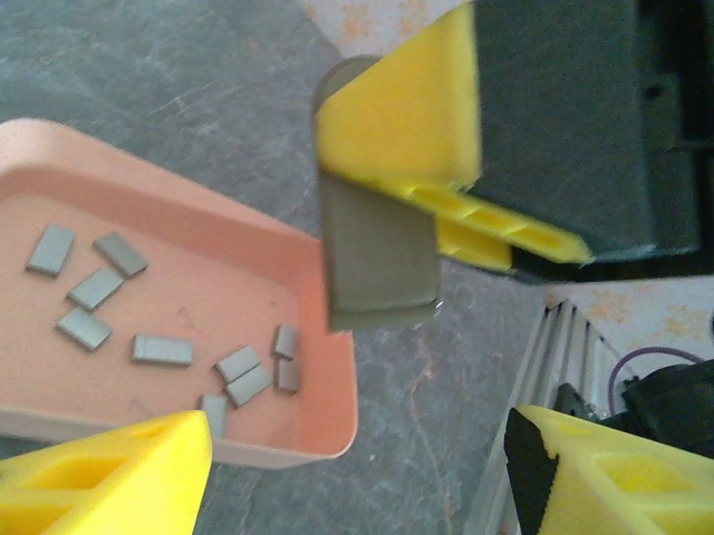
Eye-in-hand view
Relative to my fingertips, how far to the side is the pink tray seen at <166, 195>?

That's 0.102 m to the left.

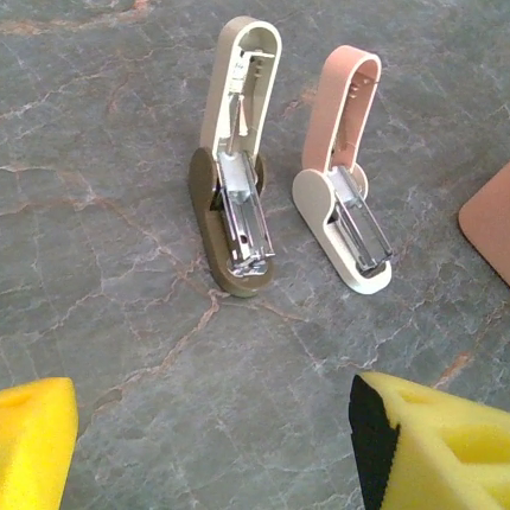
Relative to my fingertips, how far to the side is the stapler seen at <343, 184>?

That's 0.063 m to the right.

